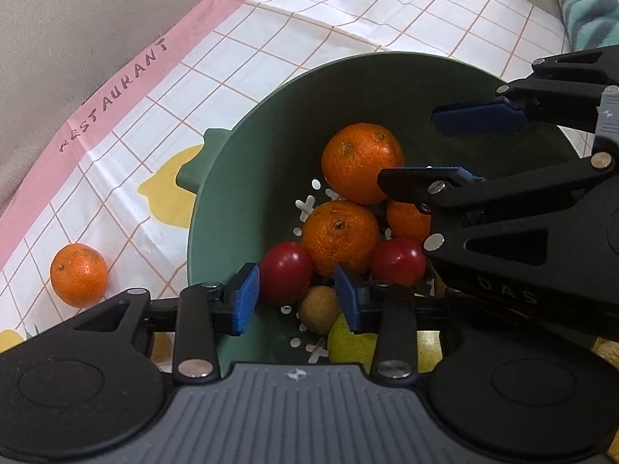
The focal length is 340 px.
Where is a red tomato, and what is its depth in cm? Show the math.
Pixel: (285, 268)
Endpoints: (285, 241), (286, 304)
Size in pixels = √((286 - 285)² + (304 - 241)²) = 63 px
True size ≈ 3.4 cm
Distance from the camera = focal length · true size / size in pixels = 340 · 3.4 / 63 = 18.3 cm
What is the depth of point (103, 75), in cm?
35.3
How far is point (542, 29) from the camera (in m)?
0.268
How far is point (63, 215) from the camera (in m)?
0.257
